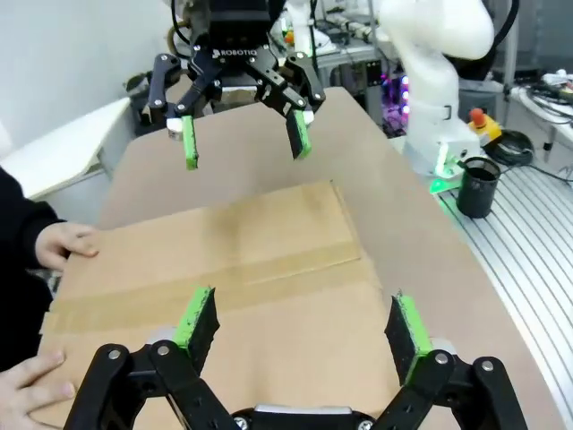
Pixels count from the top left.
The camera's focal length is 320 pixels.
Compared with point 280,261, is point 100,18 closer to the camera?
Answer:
nope
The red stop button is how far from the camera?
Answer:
68 centimetres
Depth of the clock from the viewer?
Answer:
There isn't a clock in this view.
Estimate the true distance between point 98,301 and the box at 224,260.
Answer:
14 centimetres
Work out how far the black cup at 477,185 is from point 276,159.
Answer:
39 centimetres
